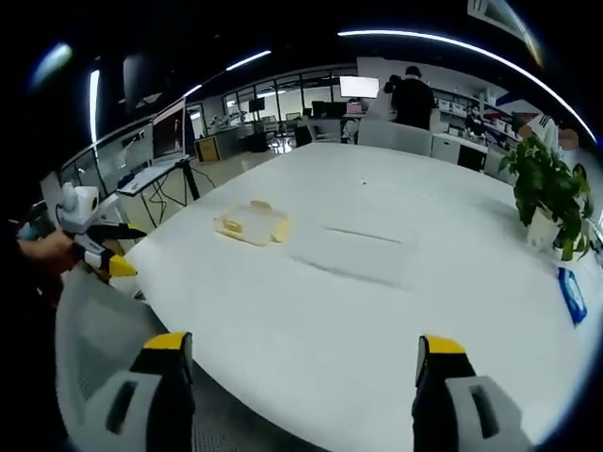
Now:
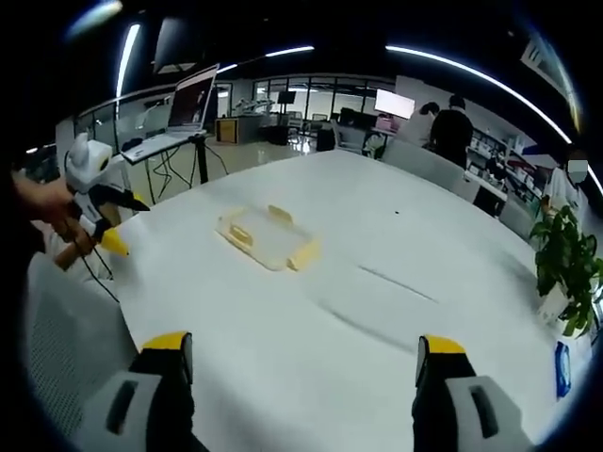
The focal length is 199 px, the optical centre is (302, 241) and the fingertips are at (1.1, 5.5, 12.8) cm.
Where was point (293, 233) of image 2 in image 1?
[272, 215]
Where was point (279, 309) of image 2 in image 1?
[269, 270]
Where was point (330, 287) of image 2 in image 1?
[307, 248]
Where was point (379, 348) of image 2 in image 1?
[360, 286]
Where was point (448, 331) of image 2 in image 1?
[429, 272]
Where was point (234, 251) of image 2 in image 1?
[229, 241]
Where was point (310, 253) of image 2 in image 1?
[289, 227]
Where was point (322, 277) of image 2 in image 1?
[300, 242]
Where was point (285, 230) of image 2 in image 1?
[265, 215]
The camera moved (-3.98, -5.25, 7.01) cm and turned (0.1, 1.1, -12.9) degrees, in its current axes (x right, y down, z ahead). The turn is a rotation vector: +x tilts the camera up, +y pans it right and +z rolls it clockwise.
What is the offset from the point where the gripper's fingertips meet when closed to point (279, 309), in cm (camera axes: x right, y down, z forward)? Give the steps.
Match in image 1: (269, 270)
Lens distortion: small
With the camera's turn undone = (269, 270) rotated by (-0.1, -1.1, 12.9) degrees = (259, 262)
Parallax in y = 262 − 309 = -47 px
Pixels from centre = 262 − 241 = 21 px
Depth = (focal length × move down − pixels from centre × move ahead) ÷ parallax = (199 × (-5.25) − 21 × 7.01) ÷ (-47) = (-1044.75 − 147.21) ÷ (-47) = -1191.96 ÷ (-47) = 25.4 cm
Right of the camera ≈ -3.1 cm
Down from the camera ≈ 9.0 cm
From the fingertips = (right, down, depth) − fingertips = (-3.1, 9.0, 25.4) − (1.1, 5.5, 12.8) = (-4.2, 3.5, 12.6) cm
If I closed now, would that point be between the fingertips? no
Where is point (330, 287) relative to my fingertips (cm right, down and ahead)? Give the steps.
Match in image 1: (307, 248)
Lens distortion: small
With the camera's turn undone = (307, 248) rotated by (-0.1, -1.1, 12.9) degrees = (301, 249)
Parallax in y = 249 − 287 = -38 px
Pixels from centre = 249 − 241 = 8 px
Depth = (focal length × move down − pixels from centre × move ahead) ÷ parallax = (199 × (-5.25) − 8 × 7.01) ÷ (-38) = (-1044.75 − 56.08) ÷ (-38) = -1100.83 ÷ (-38) = 29.0 cm
Right of the camera ≈ 4.1 cm
Down from the camera ≈ 6.9 cm
From the fingertips = (right, down, depth) − fingertips = (4.1, 6.9, 29.0) − (1.1, 5.5, 12.8) = (3.0, 1.4, 16.2) cm
If I closed now, would that point be between the fingertips? no
